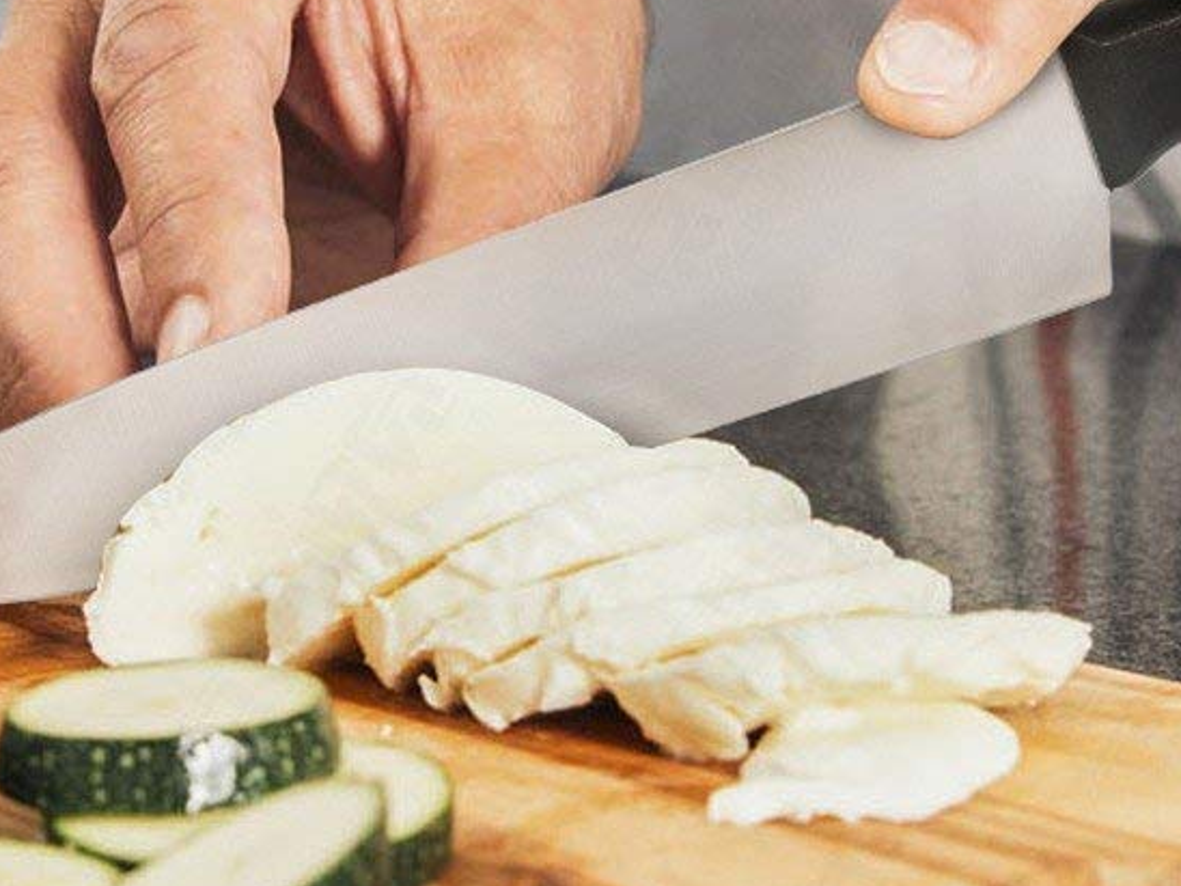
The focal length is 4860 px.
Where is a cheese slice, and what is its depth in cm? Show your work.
Location: (307, 496)
Edges: (82, 611), (544, 393)
Size in the image = √((544 - 82)² + (611 - 393)²) = 511 px
Actual size ≈ 7.0 cm
Depth = focal length · actual size / size in the image = 4860 · 7.0 / 511 = 66.6 cm
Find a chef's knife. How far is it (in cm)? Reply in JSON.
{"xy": [623, 298], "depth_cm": 71.6}
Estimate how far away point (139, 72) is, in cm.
73.0
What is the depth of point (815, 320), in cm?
72.0
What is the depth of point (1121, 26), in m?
0.713
